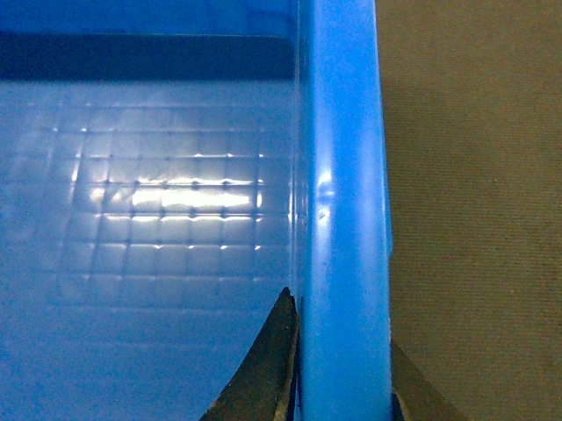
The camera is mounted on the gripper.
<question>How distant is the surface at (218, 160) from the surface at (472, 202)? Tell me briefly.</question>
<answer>Around 18.7 cm, point to point.</answer>
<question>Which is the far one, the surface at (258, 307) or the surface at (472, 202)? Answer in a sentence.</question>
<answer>The surface at (472, 202) is further away.</answer>
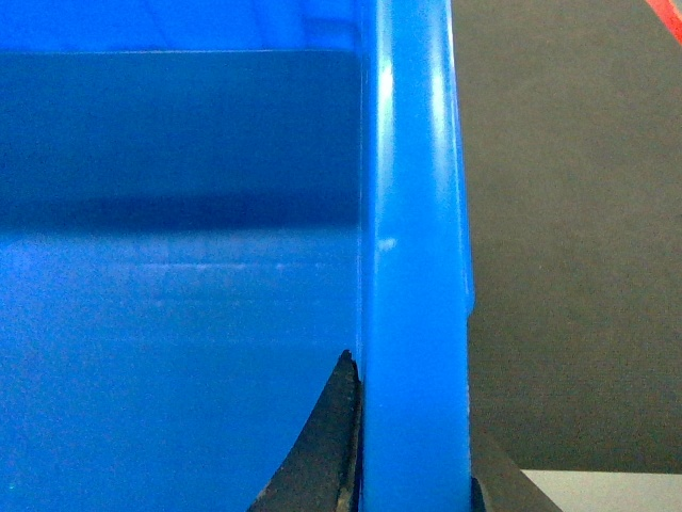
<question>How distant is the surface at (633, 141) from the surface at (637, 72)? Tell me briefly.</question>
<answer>Around 15.3 cm, point to point.</answer>
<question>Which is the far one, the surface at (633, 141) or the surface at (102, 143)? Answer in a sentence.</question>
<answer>The surface at (633, 141) is further away.</answer>
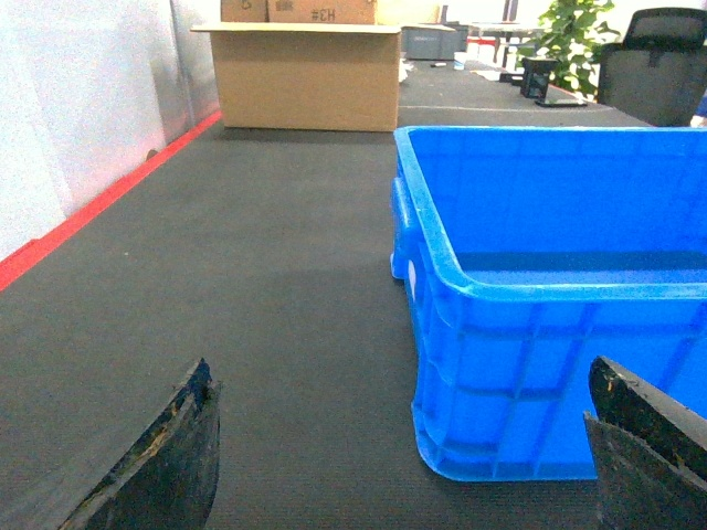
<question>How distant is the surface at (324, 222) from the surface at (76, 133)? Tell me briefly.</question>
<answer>Around 45.3 cm, point to point.</answer>
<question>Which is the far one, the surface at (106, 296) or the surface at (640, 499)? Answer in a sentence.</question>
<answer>The surface at (106, 296) is further away.</answer>
